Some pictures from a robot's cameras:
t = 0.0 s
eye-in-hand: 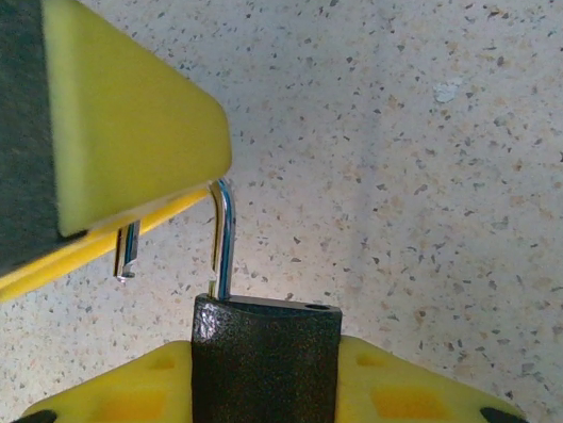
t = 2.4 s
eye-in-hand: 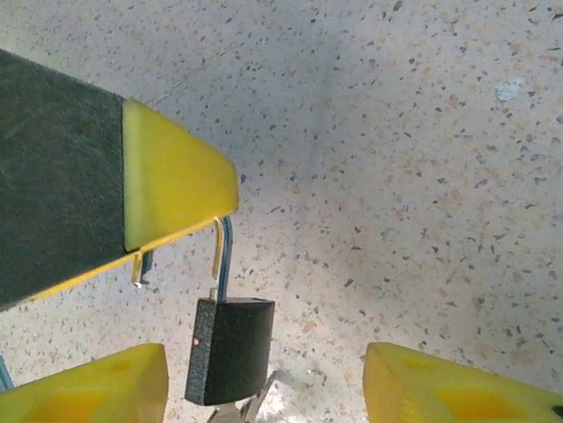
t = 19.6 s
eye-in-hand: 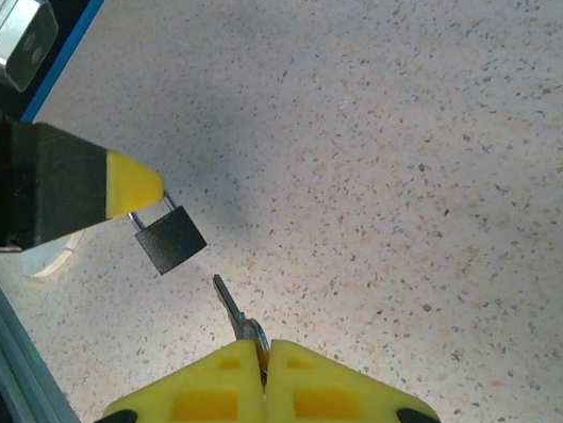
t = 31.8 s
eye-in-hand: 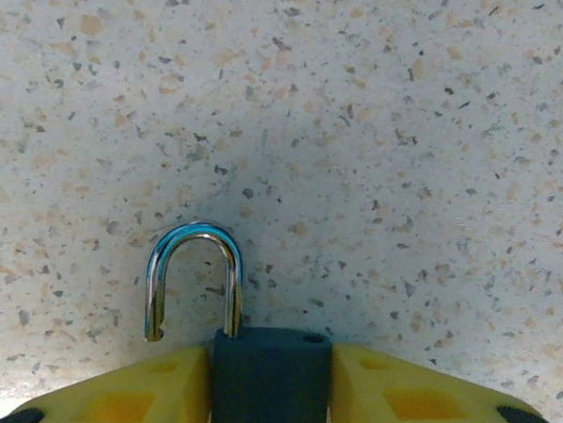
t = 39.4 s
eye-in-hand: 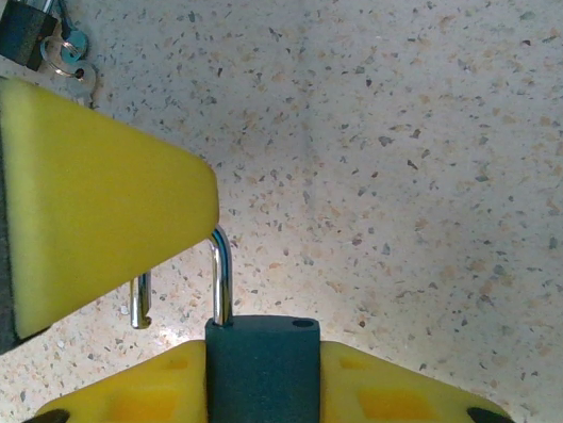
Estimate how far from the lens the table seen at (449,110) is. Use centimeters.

13 centimetres.

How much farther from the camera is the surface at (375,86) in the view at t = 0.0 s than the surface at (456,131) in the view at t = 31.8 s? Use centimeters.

6 centimetres.

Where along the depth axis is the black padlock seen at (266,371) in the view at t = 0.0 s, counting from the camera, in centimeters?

8 centimetres.

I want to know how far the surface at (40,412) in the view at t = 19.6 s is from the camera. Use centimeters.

32 centimetres.

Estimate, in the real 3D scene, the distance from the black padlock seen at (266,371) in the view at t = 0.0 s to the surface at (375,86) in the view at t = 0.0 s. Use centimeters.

12 centimetres.

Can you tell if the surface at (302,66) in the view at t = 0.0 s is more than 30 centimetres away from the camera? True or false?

False.

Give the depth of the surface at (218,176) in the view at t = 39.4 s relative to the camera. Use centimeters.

16 centimetres.

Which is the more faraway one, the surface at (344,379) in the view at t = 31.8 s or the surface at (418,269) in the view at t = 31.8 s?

The surface at (418,269) in the view at t = 31.8 s.

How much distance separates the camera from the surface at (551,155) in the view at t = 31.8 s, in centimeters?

10 centimetres.

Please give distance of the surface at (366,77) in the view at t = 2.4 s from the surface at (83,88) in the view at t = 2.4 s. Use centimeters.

13 centimetres.

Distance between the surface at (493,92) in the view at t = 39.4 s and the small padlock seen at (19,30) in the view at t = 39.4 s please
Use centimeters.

21 centimetres.

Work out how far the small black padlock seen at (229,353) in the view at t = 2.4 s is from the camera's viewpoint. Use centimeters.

11 centimetres.

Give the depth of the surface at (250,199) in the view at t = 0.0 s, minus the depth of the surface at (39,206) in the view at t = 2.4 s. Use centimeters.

9 centimetres.

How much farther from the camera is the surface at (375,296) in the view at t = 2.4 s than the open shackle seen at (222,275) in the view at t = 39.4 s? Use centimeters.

8 centimetres.

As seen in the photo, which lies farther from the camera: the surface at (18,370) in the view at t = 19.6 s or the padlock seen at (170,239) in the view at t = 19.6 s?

The surface at (18,370) in the view at t = 19.6 s.

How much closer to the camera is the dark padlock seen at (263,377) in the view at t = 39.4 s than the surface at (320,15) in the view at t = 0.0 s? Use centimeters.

9 centimetres.

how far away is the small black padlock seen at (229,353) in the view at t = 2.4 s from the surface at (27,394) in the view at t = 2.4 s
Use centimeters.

5 centimetres.

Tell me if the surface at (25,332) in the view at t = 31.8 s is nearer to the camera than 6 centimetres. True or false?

False.

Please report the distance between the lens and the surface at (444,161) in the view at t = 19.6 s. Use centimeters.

22 centimetres.

